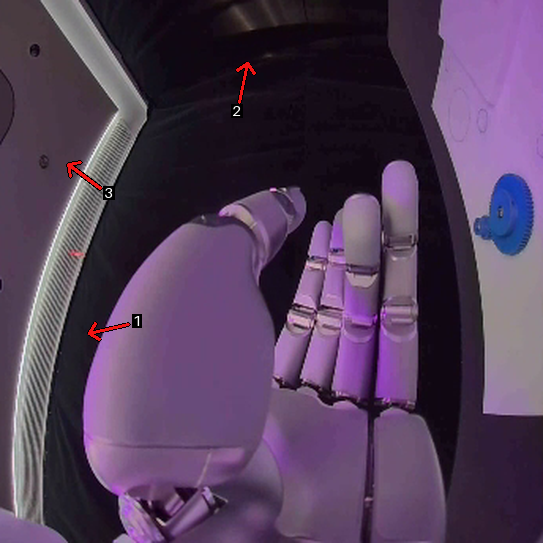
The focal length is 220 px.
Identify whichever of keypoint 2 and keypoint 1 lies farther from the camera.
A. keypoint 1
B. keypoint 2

B

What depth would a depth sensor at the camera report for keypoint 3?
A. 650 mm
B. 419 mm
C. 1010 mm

C

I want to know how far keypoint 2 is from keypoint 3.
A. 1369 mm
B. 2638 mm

A

